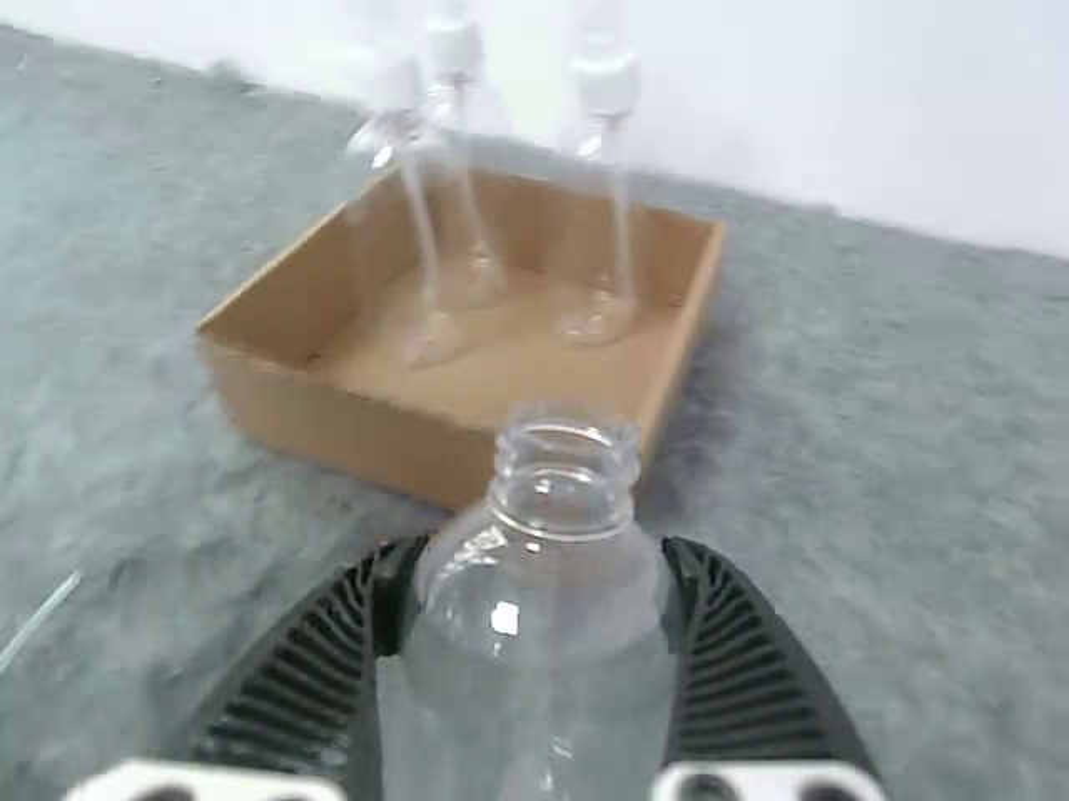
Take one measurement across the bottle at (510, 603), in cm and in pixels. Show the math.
Physical size ≈ 4.0 cm
Endpoints: (410, 594), (678, 620)
Size in pixels = √((678 - 410)² + (620 - 594)²) = 269 px
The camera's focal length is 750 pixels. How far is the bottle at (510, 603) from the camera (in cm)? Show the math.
Depth = focal length · physical size / size in pixels = 750 · 4.0 / 269 = 11.2 cm
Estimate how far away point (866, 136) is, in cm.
41.2
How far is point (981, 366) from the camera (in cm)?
31.1
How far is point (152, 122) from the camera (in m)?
0.481
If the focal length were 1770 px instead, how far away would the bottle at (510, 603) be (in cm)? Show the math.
Depth = focal length · physical size / size in pixels = 1770 · 4.0 / 269 = 26.3 cm
